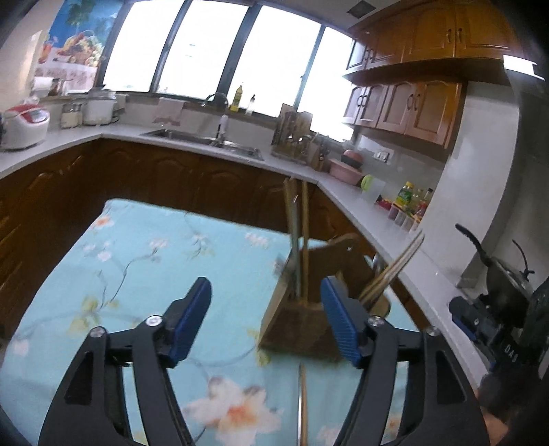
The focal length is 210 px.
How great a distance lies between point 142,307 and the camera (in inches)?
10.38

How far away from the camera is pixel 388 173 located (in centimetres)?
134.3

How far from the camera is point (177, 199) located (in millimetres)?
1217

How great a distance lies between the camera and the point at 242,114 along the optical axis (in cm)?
152.4

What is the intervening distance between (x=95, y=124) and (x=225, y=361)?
1.761 m

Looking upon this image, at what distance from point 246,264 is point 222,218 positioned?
2.988ft

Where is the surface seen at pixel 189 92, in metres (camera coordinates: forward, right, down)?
(1.505, -0.648, -1.155)

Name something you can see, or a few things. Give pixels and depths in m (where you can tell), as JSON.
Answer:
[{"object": "blue floral tablecloth", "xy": [144, 261], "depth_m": 0.344}, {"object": "pale countertop", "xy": [363, 206]}, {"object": "knife rack", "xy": [295, 137], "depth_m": 1.452}, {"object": "sink", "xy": [202, 140]}, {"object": "wooden utensil holder", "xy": [302, 322], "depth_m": 0.238}]

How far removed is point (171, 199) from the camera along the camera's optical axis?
1210 mm

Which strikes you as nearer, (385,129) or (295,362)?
(295,362)

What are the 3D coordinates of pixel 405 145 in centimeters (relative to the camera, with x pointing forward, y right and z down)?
(110.6, 94.1, -52.9)

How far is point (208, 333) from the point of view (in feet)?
0.882

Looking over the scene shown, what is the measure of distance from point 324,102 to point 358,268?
188.7 centimetres

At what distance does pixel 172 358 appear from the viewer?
59mm

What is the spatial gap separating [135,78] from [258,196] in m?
1.653

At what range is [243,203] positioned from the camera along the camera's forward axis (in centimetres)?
128.1

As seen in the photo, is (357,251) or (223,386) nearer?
(223,386)

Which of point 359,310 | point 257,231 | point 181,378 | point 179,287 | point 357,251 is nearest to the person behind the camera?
point 359,310
